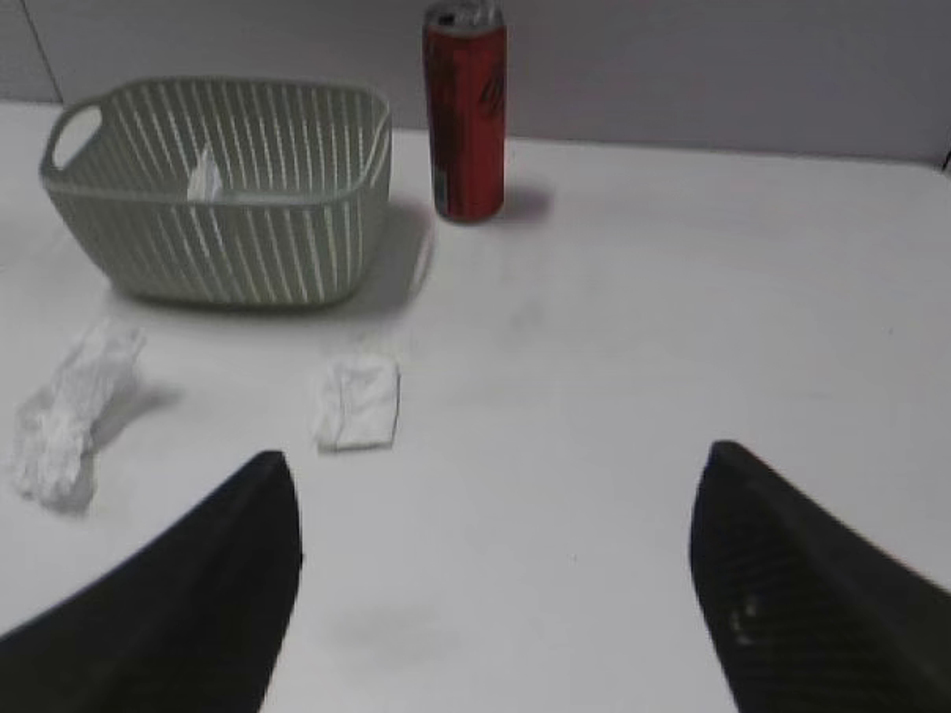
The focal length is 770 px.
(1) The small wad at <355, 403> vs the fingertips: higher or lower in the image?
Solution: higher
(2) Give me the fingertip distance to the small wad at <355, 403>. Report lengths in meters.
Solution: 0.35
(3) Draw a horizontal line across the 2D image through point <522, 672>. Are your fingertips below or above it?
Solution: above
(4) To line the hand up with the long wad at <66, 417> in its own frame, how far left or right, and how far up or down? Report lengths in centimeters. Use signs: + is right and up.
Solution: [-23, -14]
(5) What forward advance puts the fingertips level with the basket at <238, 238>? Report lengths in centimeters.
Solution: 36
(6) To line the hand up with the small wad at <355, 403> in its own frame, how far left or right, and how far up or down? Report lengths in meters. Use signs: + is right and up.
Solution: [-0.08, -0.15]
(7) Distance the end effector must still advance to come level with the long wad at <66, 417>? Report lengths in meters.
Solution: 0.28
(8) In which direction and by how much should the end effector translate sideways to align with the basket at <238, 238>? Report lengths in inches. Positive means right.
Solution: -6
